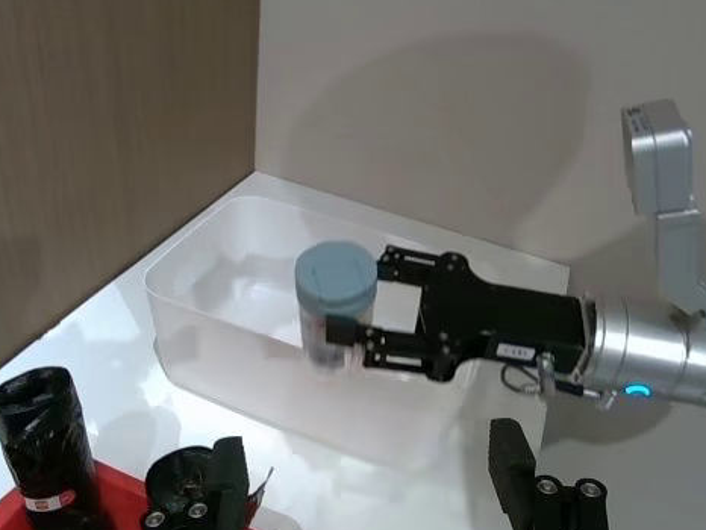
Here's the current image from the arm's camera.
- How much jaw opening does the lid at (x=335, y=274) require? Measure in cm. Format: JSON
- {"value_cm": 4.8}
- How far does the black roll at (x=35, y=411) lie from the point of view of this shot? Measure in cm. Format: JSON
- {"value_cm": 33.6}
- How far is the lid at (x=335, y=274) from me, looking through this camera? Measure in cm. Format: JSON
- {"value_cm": 35.9}
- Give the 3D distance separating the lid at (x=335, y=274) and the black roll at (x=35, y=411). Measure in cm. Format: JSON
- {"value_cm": 18.8}
